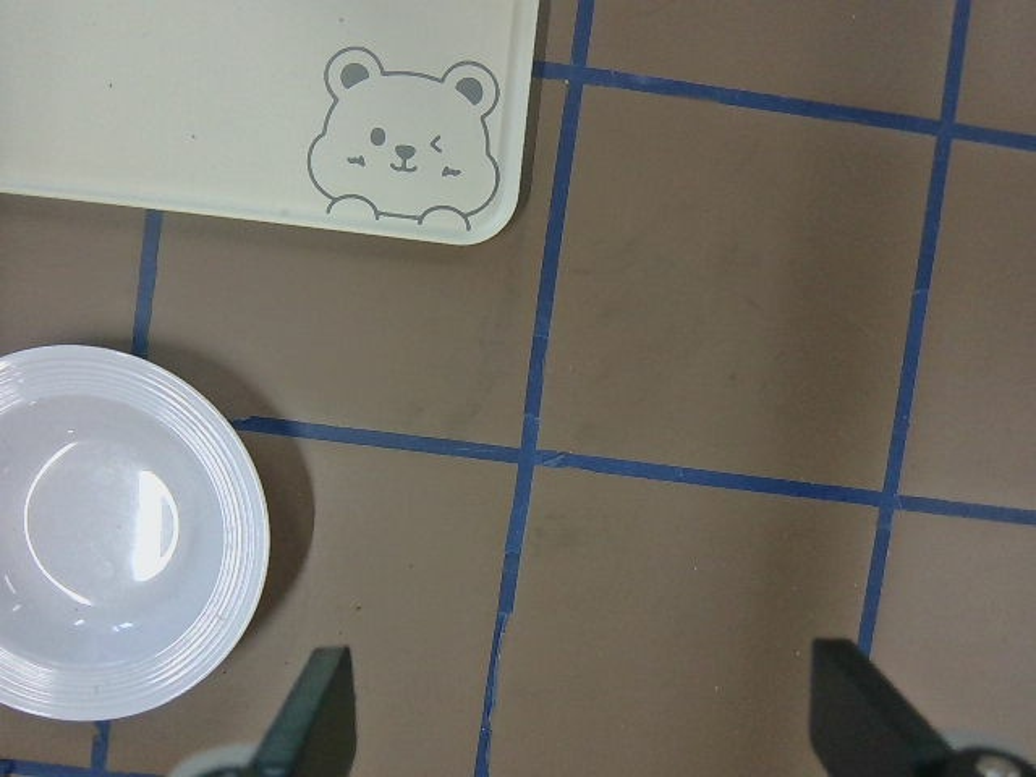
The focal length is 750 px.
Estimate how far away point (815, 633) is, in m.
0.496
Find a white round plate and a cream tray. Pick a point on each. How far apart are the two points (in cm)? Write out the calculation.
White round plate: pixel (114, 536), depth ~ 46.6 cm
Cream tray: pixel (245, 97), depth ~ 45.5 cm
Offset across the image ~ 28.3 cm
Depth offset = 46.6 - 45.5 = 1.1 cm
Distance = sqrt(offset across the image**2 + depth offset**2) = sqrt(28.3**2 + 1.1**2) = 28.3 cm
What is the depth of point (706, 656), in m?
0.494
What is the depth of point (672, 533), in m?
0.487
